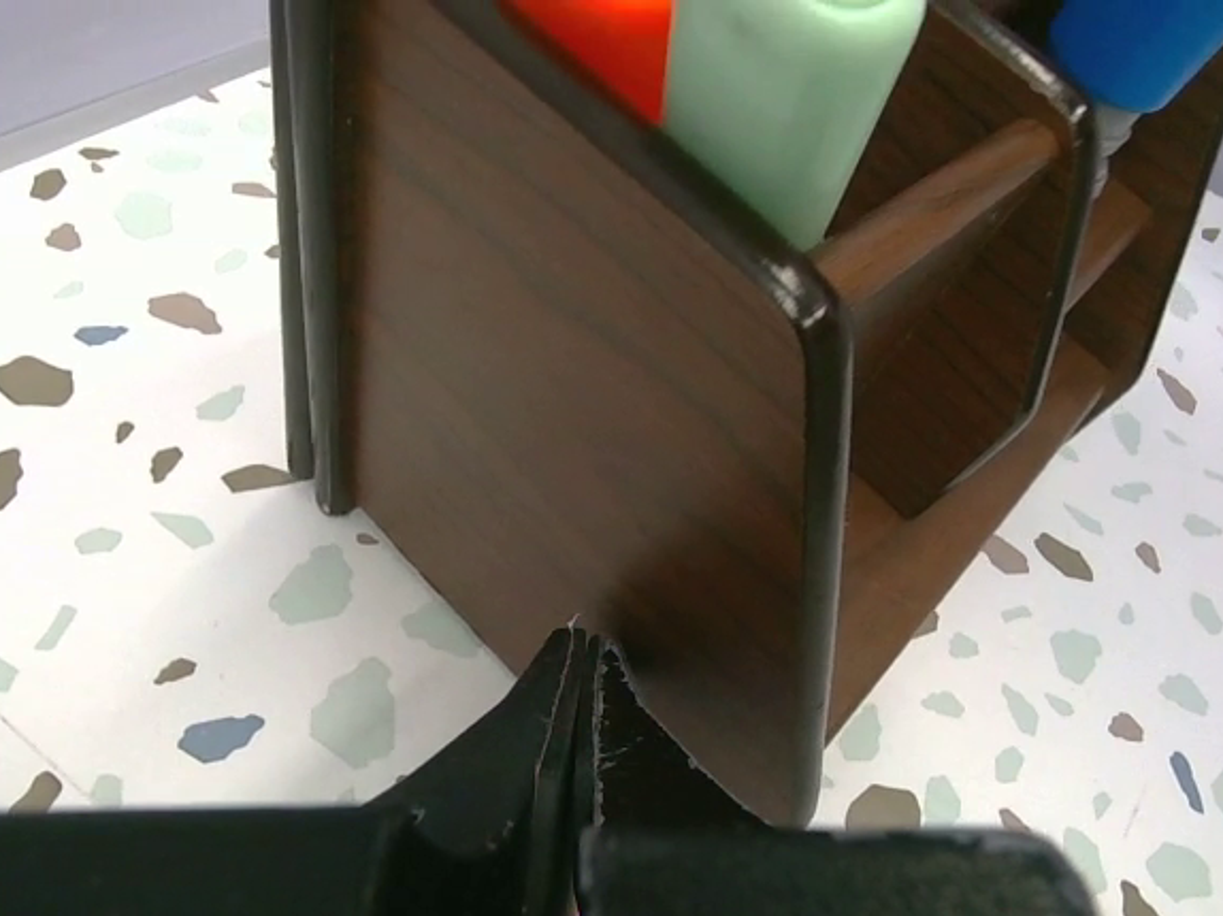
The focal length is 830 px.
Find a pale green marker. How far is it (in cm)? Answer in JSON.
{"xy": [778, 84], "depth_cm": 8.3}
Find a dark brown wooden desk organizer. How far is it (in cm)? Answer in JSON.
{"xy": [565, 367], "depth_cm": 11.5}
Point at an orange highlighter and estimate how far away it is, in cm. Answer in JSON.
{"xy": [612, 37], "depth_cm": 8.9}
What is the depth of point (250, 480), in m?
0.204
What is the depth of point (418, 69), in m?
0.104
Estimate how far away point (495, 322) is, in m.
0.122
